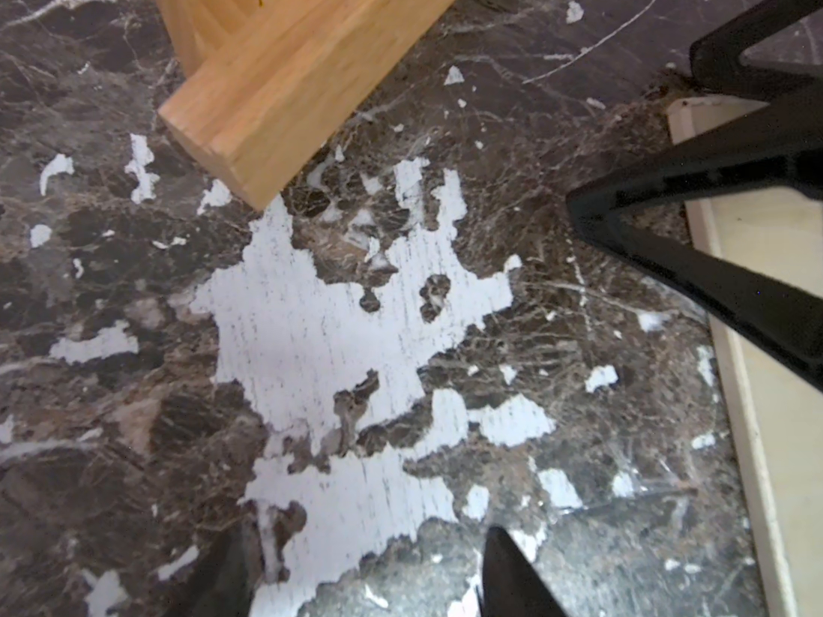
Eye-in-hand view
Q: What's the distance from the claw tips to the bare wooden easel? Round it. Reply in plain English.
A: The fingertips are 10 centimetres from the bare wooden easel.
